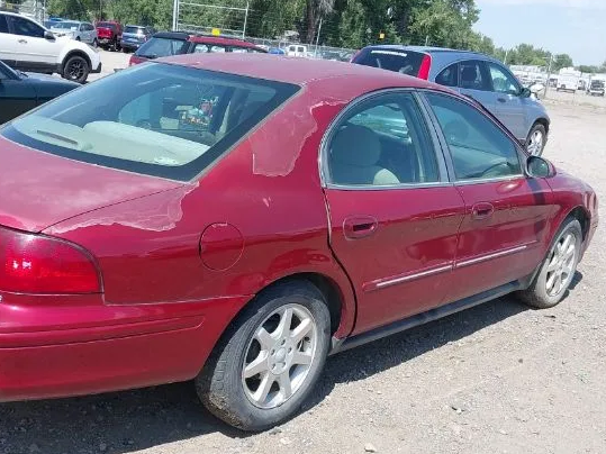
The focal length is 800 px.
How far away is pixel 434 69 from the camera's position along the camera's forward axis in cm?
1111

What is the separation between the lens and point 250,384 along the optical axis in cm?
354

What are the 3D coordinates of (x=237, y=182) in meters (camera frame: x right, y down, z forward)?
(-0.27, -0.18, 3.27)

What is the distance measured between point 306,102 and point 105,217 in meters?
1.25

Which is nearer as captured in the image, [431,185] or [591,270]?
[431,185]

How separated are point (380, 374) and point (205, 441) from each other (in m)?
1.28

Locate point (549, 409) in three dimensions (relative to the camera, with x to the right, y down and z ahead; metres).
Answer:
(1.30, 0.97, 4.24)

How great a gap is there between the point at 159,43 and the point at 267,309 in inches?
549

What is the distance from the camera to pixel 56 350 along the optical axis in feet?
9.06

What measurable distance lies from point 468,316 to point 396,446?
209 centimetres

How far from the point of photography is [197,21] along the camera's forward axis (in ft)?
130

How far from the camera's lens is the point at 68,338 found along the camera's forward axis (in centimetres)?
277

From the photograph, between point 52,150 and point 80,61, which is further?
point 80,61

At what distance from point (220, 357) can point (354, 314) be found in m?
0.83

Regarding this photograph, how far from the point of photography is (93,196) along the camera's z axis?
2.95 metres

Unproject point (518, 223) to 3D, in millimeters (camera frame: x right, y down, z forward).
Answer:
(1331, -22, 4999)

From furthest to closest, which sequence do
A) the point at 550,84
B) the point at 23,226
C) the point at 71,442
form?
the point at 550,84 > the point at 71,442 > the point at 23,226

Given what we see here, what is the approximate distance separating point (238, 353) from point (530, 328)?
9.28 feet

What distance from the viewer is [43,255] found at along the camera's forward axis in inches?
107

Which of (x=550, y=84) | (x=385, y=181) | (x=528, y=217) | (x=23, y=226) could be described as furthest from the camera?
(x=550, y=84)

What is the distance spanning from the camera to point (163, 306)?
9.84 feet

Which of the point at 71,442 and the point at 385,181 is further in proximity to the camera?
the point at 385,181

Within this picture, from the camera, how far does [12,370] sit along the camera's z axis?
273 cm
